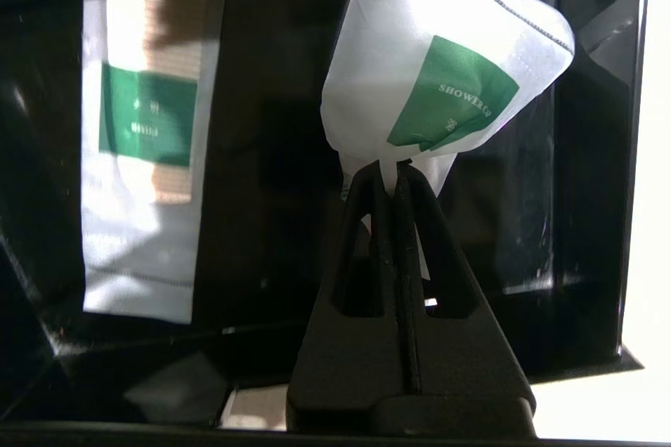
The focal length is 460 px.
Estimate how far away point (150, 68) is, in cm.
13.6
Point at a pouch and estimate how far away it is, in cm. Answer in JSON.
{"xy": [441, 74], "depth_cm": 10.8}
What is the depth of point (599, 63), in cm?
12.1
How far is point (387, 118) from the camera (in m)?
0.113
